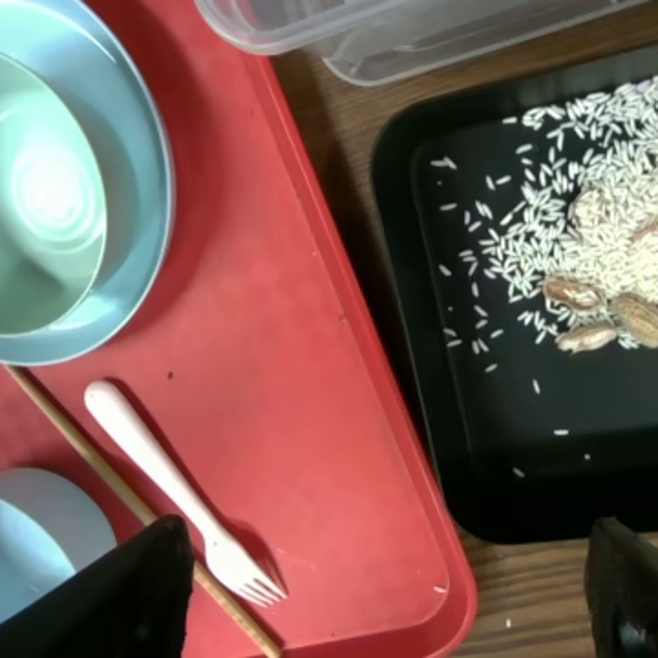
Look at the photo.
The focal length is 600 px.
Q: How far ahead of the fingertips is the pale blue bowl at [50, 33], measured along the gripper's pointing direction (centimeters)? Digits only.
A: 21.4
Q: Compute the distance along the gripper's forward axis from the finger tips to the fork handle at [106, 403]. (Unit: centimeters) Digits only.
A: 19.3
Q: What planar nudge makes the fingers point straight at the pale blue bowl at [50, 33] (centimeters)? Digits only. Count right and up as positive.
A: -14.9, 8.1
Q: How far to the side of the end effector does the fork handle at [106, 403] lie (centimeters)? Digits only. Count right as positive.
A: -14.9
